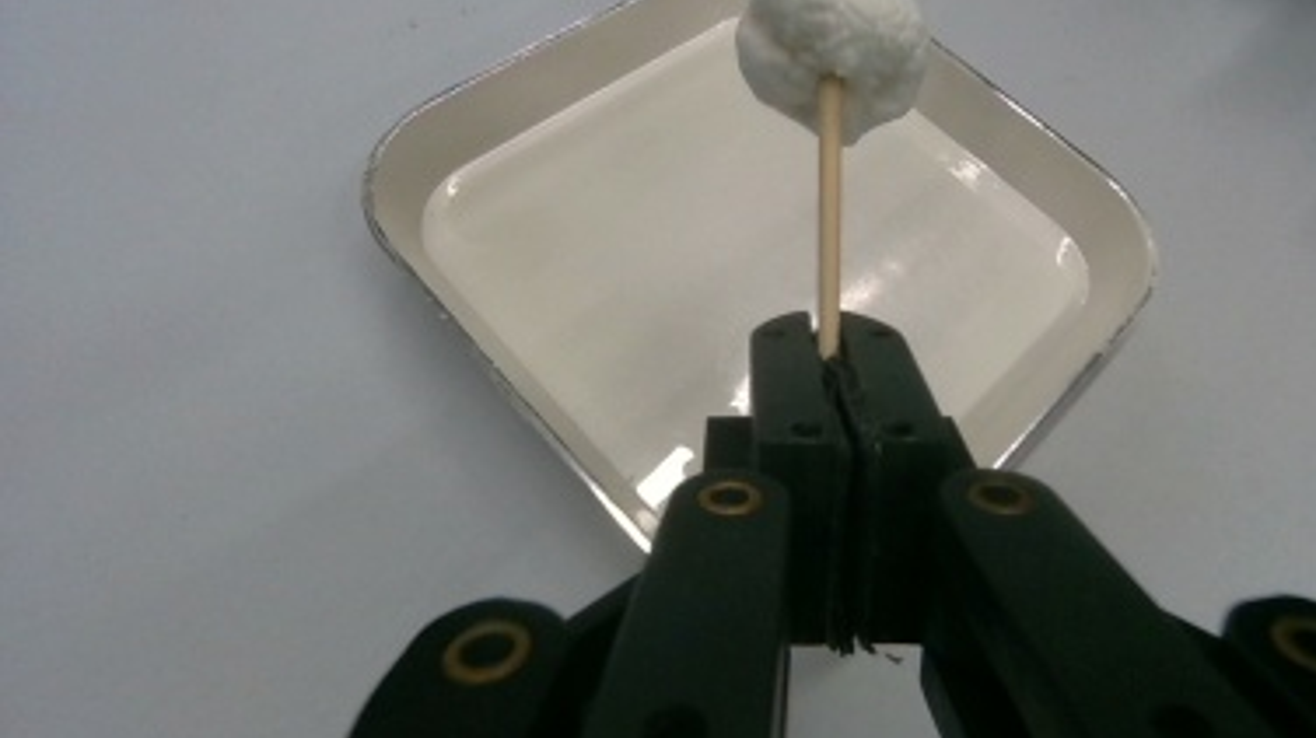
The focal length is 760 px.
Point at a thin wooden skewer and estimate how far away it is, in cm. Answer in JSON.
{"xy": [831, 85], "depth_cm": 11.2}
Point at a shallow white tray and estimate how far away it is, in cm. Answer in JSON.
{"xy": [589, 187], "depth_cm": 19.4}
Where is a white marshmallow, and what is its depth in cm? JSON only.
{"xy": [831, 26], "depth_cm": 10.1}
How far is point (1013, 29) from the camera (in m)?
0.251
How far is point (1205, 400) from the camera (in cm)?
19.1
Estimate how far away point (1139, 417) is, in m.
0.186
